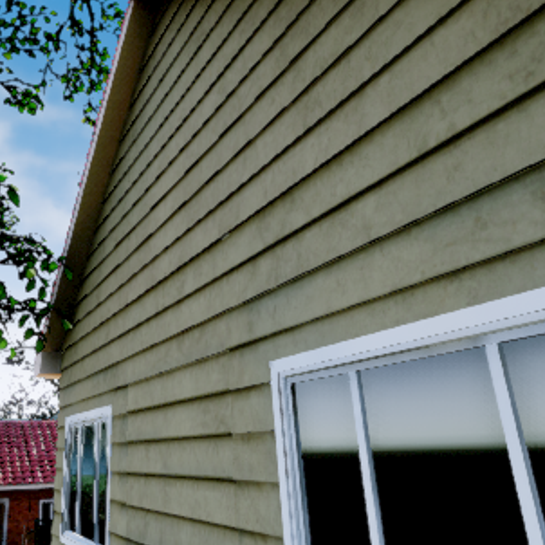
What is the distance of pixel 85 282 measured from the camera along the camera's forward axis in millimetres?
7155

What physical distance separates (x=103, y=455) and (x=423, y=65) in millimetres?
5036

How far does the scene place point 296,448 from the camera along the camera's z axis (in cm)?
310

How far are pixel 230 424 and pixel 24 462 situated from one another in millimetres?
31988

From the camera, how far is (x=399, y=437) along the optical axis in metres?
2.55

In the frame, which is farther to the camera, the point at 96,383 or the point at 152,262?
the point at 96,383

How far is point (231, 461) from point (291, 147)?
6.19ft

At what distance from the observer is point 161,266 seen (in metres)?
4.87

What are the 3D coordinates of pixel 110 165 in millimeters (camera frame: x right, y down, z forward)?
(-1925, -1280, 6540)

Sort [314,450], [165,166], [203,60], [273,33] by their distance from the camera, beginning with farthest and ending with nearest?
1. [165,166]
2. [203,60]
3. [273,33]
4. [314,450]

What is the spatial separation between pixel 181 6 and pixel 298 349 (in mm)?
3599

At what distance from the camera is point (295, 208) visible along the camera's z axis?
3.22 meters

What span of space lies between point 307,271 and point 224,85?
5.82ft

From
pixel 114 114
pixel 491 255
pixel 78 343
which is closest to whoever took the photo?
pixel 491 255

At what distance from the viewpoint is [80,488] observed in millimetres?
6610

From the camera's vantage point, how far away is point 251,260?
11.8 feet

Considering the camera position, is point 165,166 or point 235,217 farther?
point 165,166

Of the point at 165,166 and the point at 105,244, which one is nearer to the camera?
the point at 165,166

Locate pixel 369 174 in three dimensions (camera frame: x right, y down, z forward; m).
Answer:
(0.42, -0.46, 2.72)

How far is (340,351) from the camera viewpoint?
2803 millimetres

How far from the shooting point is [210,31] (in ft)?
14.5

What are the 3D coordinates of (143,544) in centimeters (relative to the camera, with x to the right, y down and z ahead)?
(-105, 212, 469)

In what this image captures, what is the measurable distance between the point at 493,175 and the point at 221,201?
2135 millimetres
